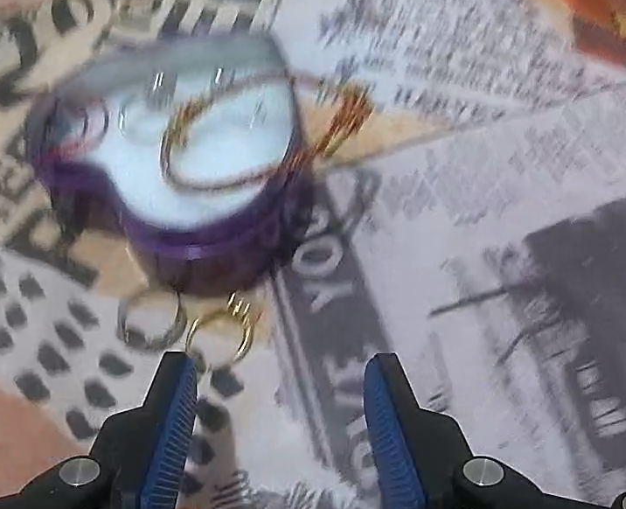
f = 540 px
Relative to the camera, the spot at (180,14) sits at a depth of 0.239 meters.
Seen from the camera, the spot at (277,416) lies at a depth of 0.142 meters.
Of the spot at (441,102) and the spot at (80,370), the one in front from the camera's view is the spot at (80,370).
